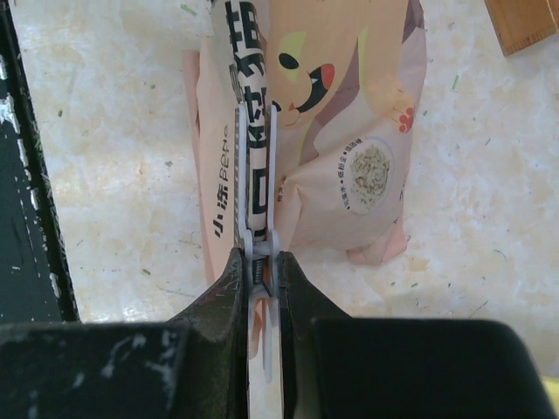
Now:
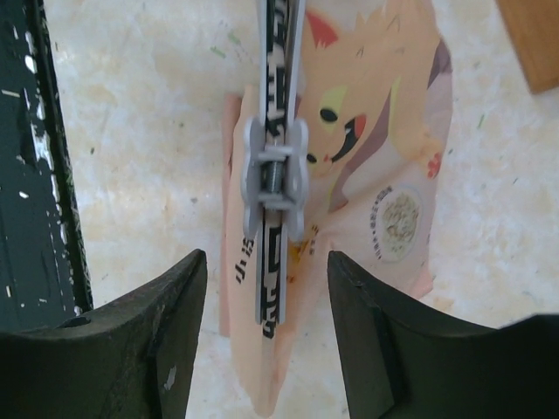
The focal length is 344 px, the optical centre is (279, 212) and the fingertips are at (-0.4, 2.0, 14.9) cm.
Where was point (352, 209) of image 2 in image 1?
[322, 160]
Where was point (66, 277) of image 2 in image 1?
[40, 243]
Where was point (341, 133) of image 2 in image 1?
[306, 83]
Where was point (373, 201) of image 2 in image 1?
[342, 151]
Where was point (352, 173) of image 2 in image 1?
[323, 126]
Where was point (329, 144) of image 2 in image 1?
[294, 93]
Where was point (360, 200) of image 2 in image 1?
[330, 152]
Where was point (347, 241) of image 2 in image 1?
[315, 189]
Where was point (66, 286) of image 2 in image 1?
[40, 253]
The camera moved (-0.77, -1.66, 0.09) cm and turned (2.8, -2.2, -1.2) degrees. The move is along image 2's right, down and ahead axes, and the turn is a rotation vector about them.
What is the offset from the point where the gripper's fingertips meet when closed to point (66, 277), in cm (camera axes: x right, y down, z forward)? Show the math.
Same point in image 1: (40, 243)
Lens distortion: small
Without the rotation = (40, 243) rotated by (-2.8, 2.2, 1.2) degrees = (57, 254)
Shift in y = 254 - 277 = -23 px
Pixels from centre = 254 - 212 = 42 px
Depth = (focal length * move down - pixels from centre * move ahead) / shift = (344 * (-1.66) - 42 * 0.09) / (-23) = (-571.04 - 3.78) / (-23) = -574.82 / (-23) = 25.0 cm
Right of the camera: about -15.7 cm
Down from the camera: about 4.8 cm
From the fingertips = (right, down, depth) - fingertips = (-15.7, 4.8, 25.0) - (-0.4, 2.0, 14.9) = (-15.3, 2.8, 10.1) cm
Between the fingers? no
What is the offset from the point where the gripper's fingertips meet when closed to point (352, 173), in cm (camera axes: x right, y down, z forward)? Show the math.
Same point in image 1: (323, 126)
Lens distortion: small
Without the rotation = (323, 126) rotated by (-2.8, 2.2, 1.2) degrees = (338, 144)
Shift in y = 144 - 173 = -29 px
Pixels from centre = 144 - 212 = -68 px
Depth = (focal length * move down - pixels from centre * move ahead) / shift = (344 * (-1.66) - (-68) * 0.09) / (-29) = (-571.04 - (-6.12)) / (-29) = -564.92 / (-29) = 19.5 cm
Right of the camera = (x - centre x) * depth / focal length = (352 - 279) * 19.5 / 344 = 4.1 cm
Down from the camera = (y - centre y) * depth / focal length = (173 - 212) * 19.5 / 344 = -2.2 cm
From the fingertips = (right, down, depth) - fingertips = (4.1, -2.2, 19.5) - (-0.4, 2.0, 14.9) = (4.5, -4.2, 4.6) cm
Between the fingers? no
